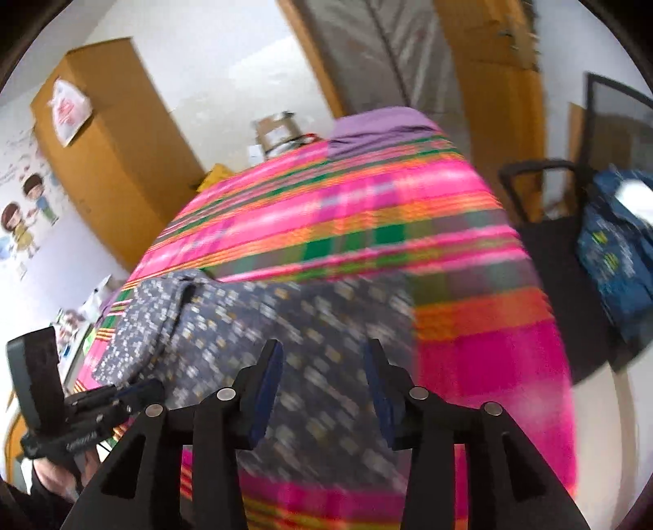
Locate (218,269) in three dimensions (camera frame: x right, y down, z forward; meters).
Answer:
(-0.152, -0.015, 0.336)

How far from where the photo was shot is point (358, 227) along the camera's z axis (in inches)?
10.93

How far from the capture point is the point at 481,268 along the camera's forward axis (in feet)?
0.591

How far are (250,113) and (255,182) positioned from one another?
3.390 ft

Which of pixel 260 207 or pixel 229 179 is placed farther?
pixel 229 179

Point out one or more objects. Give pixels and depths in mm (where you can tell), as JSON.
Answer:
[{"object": "floral garment", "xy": [294, 326], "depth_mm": 197}, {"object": "bed", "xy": [470, 212], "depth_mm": 227}, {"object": "tall yellow-brown wooden wardrobe", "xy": [102, 164]}]

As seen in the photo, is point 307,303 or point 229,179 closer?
point 307,303

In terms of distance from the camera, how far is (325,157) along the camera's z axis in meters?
0.494

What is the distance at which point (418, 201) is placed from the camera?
0.271 m

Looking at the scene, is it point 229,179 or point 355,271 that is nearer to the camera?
point 355,271

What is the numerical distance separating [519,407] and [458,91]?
5.994ft

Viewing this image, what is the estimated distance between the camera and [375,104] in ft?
4.355

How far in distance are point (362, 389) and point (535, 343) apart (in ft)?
0.406

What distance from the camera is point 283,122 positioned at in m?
1.170

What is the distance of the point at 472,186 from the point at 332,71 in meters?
1.483

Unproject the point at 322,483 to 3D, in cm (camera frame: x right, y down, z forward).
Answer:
(-0.2, 12.3, 11.6)

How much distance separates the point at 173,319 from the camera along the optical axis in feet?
0.842

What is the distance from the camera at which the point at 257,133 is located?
1.228 metres
